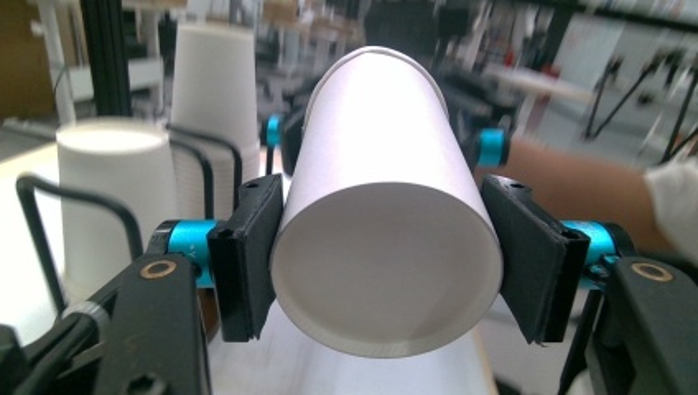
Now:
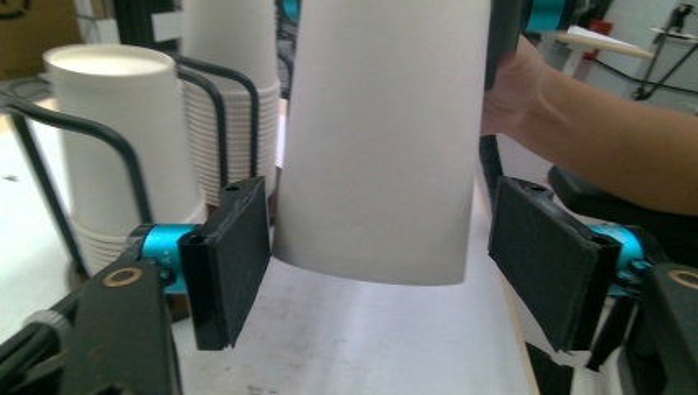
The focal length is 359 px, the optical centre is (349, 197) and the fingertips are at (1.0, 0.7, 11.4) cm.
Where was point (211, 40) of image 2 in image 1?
[200, 109]
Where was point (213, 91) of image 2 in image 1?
[201, 156]
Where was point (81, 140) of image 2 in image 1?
[82, 209]
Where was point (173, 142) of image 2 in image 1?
[166, 207]
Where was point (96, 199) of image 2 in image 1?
[90, 262]
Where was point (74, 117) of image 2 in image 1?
[83, 191]
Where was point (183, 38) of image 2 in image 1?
[173, 107]
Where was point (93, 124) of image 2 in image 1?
[98, 196]
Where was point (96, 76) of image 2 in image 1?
[100, 153]
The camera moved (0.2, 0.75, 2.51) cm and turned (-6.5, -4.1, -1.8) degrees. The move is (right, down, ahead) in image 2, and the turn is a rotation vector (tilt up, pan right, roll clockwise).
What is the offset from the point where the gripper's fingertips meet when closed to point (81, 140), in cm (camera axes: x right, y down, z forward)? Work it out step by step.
Same point in image 1: (82, 209)
Lens distortion: small
With the camera's turn undone = (82, 209) rotated by (6.5, 4.1, 1.8) degrees = (119, 161)
Shift in x = 119 - 81 = 38 px
Pixels from centre = 119 - 349 = -230 px
Depth = (focal length * move right - pixels from centre * move ahead) / shift = (359 * 0.2 - (-230) * 2.51) / 38 = (71.8 - (-577.3)) / 38 = 649.1 / 38 = 17.1 cm
Right of the camera = (x - centre x) * depth / focal length = (81 - 349) * 17.1 / 359 = -12.8 cm
Down from the camera = (y - centre y) * depth / focal length = (140 - 197) * 17.1 / 359 = -2.7 cm
From the fingertips = (right, down, depth) - fingertips = (-12.8, -2.7, 17.1) - (1.0, 0.7, 11.4) = (-13.8, -3.4, 5.7) cm
Between the fingers? no
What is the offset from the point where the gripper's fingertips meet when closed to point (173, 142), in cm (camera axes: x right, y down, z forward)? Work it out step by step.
Same point in image 1: (166, 207)
Lens distortion: small
With the camera's turn undone = (166, 207) rotated by (6.5, 4.1, 1.8) degrees = (197, 161)
Shift in x = 197 - 173 = 24 px
Pixels from centre = 197 - 349 = -152 px
Depth = (focal length * move right - pixels from centre * move ahead) / shift = (359 * 0.2 - (-152) * 2.51) / 24 = (71.8 - (-381.52)) / 24 = 453.32 / 24 = 18.9 cm
Right of the camera = (x - centre x) * depth / focal length = (173 - 349) * 18.9 / 359 = -9.3 cm
Down from the camera = (y - centre y) * depth / focal length = (142 - 197) * 18.9 / 359 = -2.9 cm
From the fingertips = (right, down, depth) - fingertips = (-9.3, -2.9, 18.9) - (1.0, 0.7, 11.4) = (-10.3, -3.6, 7.5) cm
Between the fingers? no
